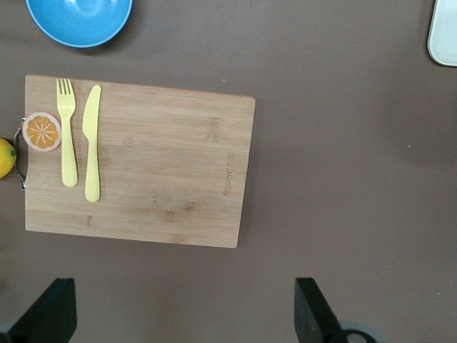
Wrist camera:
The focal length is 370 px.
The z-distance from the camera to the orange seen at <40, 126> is 53.4 cm.
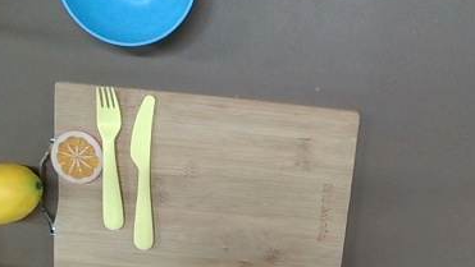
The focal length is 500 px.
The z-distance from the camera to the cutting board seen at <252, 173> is 55.2 cm.
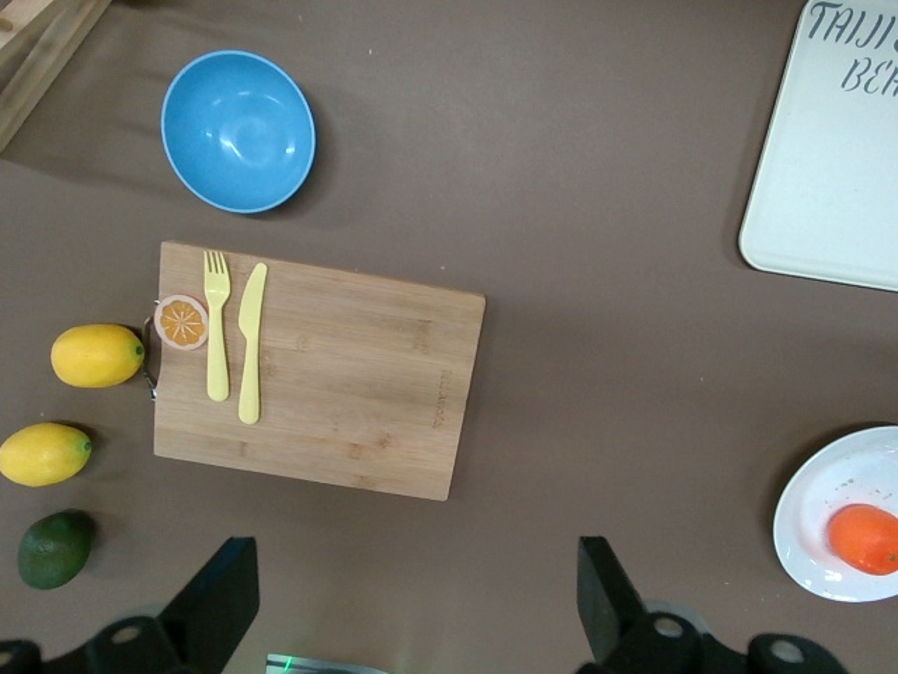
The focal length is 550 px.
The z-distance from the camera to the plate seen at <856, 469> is 61.8 cm.
